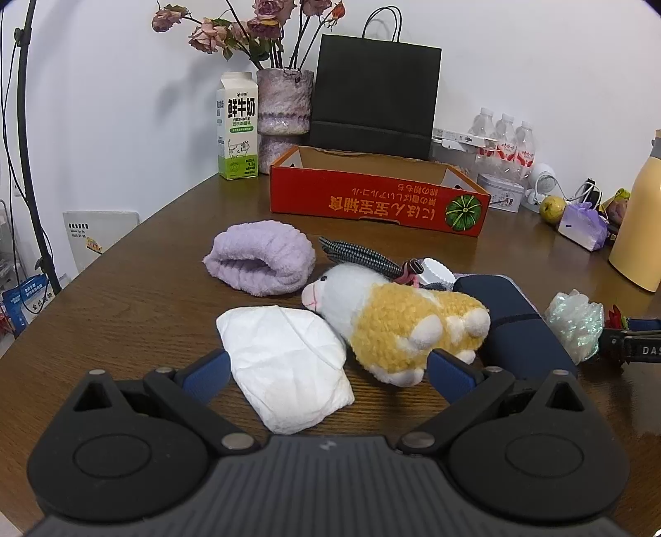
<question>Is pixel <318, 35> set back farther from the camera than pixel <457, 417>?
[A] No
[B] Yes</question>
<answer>B</answer>
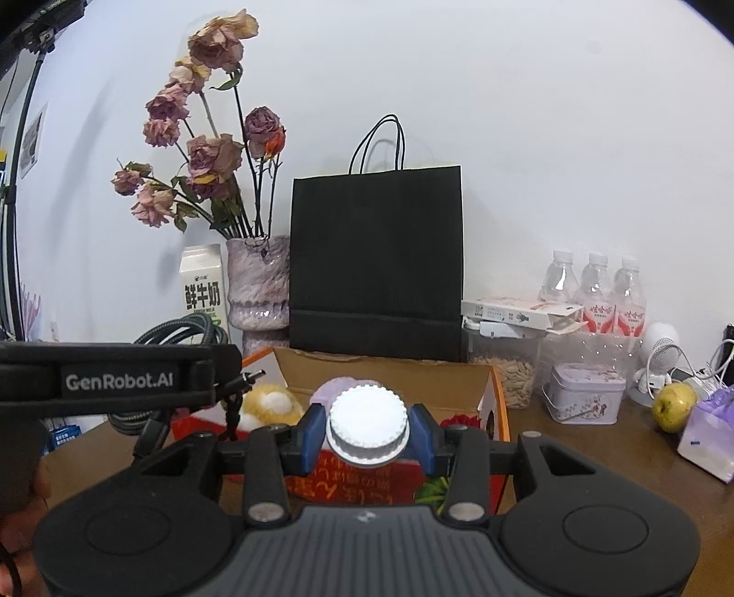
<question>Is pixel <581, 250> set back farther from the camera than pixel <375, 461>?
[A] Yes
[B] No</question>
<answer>A</answer>
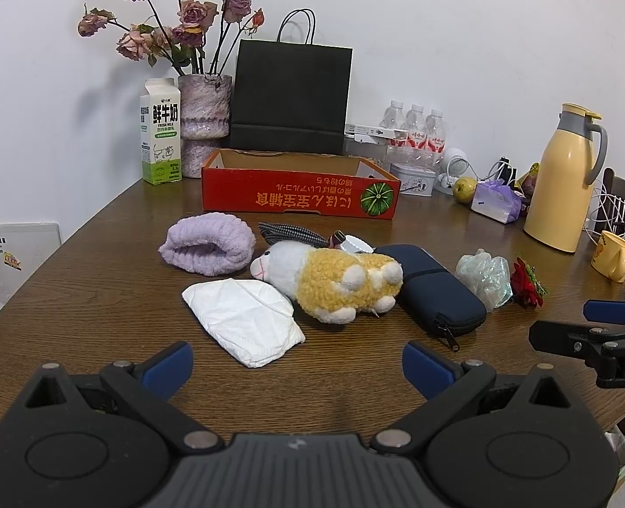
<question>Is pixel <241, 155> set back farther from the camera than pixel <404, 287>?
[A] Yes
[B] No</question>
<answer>A</answer>
